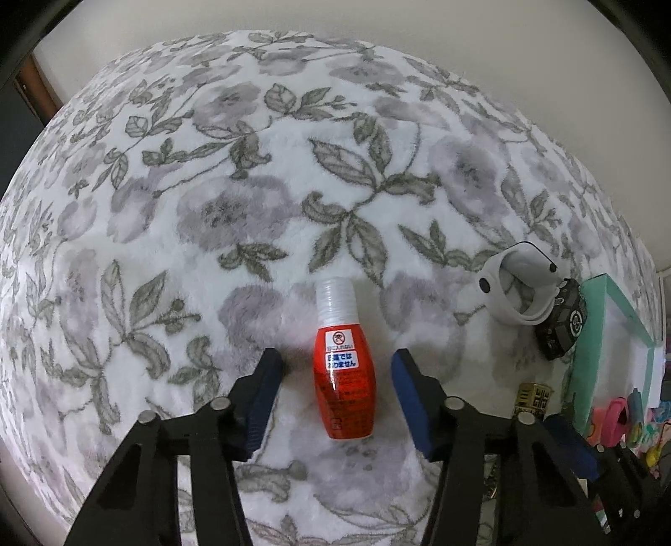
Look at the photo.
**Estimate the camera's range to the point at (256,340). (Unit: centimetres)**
12.5cm

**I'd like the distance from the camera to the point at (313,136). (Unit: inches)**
6.2in

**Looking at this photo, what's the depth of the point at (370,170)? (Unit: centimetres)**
15.5cm

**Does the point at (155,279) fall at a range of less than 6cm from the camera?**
no

